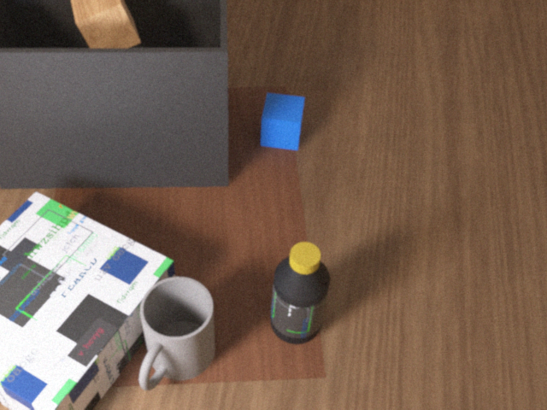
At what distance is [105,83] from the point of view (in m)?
0.73

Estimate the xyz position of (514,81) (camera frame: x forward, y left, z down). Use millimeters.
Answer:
(1052, -381, -195)

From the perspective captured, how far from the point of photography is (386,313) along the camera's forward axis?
76.8cm

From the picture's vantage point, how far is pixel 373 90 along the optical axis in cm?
102.3

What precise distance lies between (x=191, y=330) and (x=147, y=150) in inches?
9.21

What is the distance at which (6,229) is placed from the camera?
2.375ft

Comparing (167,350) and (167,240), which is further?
(167,240)

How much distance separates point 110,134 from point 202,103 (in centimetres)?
12.2

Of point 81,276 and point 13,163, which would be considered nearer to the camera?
point 81,276

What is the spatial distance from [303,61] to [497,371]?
56.5 centimetres

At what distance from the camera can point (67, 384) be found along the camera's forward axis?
612 millimetres

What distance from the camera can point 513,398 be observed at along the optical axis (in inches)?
27.92

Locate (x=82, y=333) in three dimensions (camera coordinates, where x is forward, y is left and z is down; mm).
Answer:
(647, 189, 127)

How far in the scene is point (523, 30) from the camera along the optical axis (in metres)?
1.14

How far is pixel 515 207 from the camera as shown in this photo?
88.3 cm

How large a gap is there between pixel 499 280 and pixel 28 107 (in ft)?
1.95
